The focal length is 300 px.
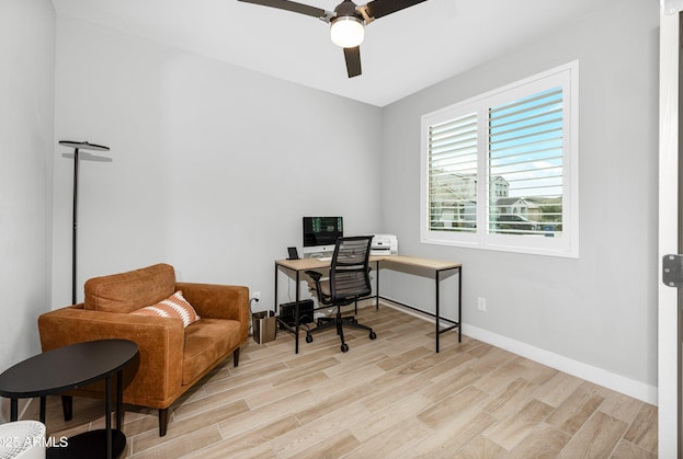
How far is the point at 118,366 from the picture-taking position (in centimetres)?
136

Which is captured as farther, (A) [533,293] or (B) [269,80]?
(B) [269,80]

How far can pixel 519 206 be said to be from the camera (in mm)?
2737

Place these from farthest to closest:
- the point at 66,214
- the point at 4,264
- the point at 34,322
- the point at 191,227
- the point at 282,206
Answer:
the point at 282,206 > the point at 191,227 > the point at 66,214 > the point at 34,322 > the point at 4,264

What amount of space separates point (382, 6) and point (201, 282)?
2.71 metres

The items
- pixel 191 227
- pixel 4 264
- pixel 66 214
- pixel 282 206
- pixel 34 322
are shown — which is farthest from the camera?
pixel 282 206

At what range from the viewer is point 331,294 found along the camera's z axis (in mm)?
2897

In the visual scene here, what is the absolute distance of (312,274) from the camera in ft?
9.86

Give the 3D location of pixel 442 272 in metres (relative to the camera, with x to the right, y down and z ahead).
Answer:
(1.12, 0.47, 3.38)

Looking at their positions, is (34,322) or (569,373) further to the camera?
(569,373)

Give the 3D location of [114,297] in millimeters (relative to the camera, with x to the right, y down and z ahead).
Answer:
(-1456, 436, 1939)

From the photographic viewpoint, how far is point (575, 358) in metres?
2.41

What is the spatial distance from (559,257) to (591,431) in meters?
1.22

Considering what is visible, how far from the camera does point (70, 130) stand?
238cm

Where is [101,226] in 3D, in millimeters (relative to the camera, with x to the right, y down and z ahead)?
(-1982, -27, 2492)

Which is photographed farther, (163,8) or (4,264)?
(163,8)

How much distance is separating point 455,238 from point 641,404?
1827mm

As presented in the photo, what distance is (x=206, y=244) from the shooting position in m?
3.00

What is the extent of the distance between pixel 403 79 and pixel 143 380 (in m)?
3.51

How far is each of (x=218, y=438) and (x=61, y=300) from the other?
5.77 ft

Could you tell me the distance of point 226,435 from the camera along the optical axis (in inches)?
68.0

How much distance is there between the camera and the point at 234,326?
2.33m

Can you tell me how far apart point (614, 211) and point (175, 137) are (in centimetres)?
364
